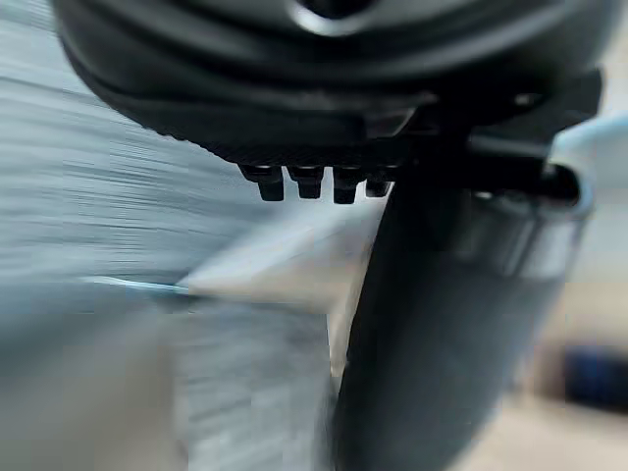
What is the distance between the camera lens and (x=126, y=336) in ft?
1.70

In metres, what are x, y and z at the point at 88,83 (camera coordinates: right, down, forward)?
(-0.040, -0.028, 0.048)

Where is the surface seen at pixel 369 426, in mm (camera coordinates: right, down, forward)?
(10, 41, 68)

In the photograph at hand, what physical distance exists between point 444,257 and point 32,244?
64.3cm

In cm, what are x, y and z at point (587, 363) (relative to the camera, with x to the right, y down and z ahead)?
(40.3, 17.6, 45.0)

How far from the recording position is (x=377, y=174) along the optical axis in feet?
0.34

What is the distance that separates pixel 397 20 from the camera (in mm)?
37

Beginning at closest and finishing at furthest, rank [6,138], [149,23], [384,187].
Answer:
[149,23]
[384,187]
[6,138]

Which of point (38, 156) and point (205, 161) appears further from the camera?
point (205, 161)

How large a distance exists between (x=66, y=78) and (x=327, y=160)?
68.2cm

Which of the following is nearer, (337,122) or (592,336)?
(337,122)

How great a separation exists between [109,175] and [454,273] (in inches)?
25.42

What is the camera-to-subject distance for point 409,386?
60 millimetres

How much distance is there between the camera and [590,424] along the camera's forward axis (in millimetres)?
442

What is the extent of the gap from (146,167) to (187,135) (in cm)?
60.9

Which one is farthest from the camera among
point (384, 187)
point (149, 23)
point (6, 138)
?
point (6, 138)

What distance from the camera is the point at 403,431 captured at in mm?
64

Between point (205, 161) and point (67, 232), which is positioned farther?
point (205, 161)

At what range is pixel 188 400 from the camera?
576 mm

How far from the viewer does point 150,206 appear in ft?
1.84

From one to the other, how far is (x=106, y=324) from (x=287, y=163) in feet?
1.91

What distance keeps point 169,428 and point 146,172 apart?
48.1 cm

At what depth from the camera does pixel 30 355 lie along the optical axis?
433 millimetres
